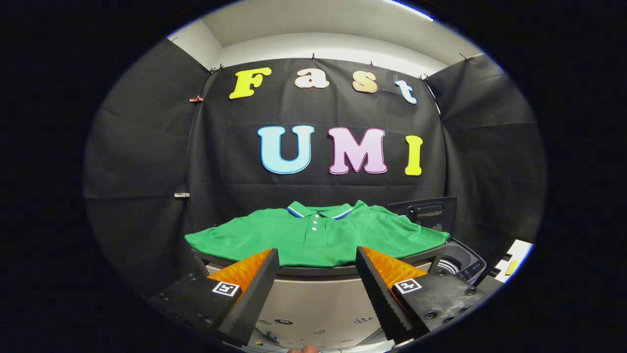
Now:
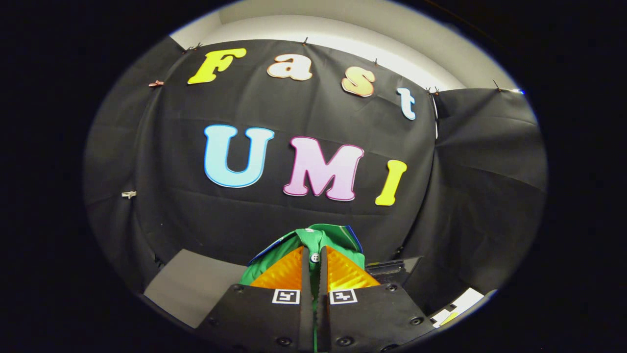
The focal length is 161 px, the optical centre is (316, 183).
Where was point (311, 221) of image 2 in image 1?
[357, 195]
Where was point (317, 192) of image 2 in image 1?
[356, 168]
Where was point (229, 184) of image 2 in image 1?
[285, 171]
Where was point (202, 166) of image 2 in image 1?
[260, 160]
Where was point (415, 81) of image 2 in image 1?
[407, 73]
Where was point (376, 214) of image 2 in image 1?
[409, 185]
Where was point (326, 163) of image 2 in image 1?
[358, 144]
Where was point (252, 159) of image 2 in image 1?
[301, 149]
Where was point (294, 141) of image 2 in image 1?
[330, 131]
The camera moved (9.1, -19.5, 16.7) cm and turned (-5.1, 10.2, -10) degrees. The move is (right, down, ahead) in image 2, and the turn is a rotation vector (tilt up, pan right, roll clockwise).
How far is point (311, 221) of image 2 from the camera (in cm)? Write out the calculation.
Match in image 1: (357, 195)
Lens distortion: too large to triangulate
Estimated depth ≈ 77.1 cm
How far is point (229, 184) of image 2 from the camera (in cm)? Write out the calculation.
Match in image 1: (285, 171)
Lens distortion: too large to triangulate
Estimated depth ≈ 63.2 cm
